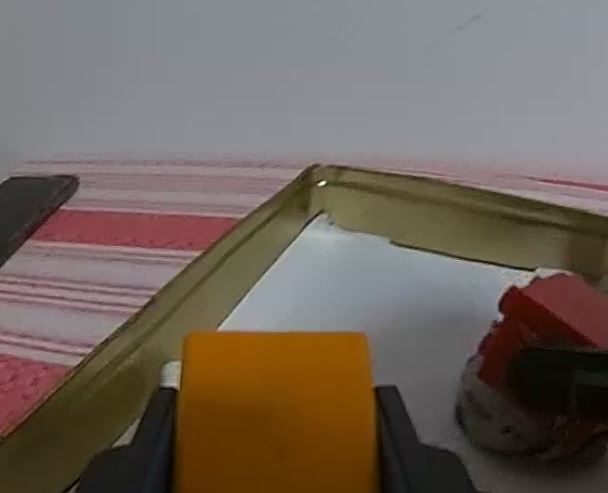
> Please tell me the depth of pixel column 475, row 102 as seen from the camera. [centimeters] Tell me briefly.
Looks like 49.8 cm.
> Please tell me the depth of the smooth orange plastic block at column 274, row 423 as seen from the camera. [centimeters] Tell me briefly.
Looks like 9.6 cm.
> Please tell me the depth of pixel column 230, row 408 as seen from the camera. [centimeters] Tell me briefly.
Looks like 9.7 cm.
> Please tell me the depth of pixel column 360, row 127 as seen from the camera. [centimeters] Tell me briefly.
Looks like 54.1 cm.
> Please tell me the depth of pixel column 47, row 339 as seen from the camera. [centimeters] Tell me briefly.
Looks like 26.4 cm.
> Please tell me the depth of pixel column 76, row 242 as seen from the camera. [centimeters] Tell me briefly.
Looks like 35.7 cm.
